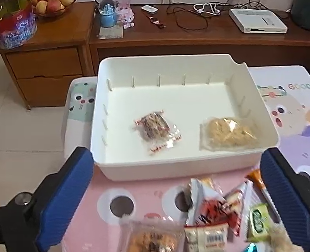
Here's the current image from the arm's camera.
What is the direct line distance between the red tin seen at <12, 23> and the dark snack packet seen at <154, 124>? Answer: 850 mm.
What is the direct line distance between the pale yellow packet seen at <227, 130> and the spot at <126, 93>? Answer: 242 mm.
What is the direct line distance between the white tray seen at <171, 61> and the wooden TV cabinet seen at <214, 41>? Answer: 797 mm.
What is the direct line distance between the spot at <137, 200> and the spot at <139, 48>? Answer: 963 mm.
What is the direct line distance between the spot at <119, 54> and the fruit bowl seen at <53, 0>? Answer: 465 mm.
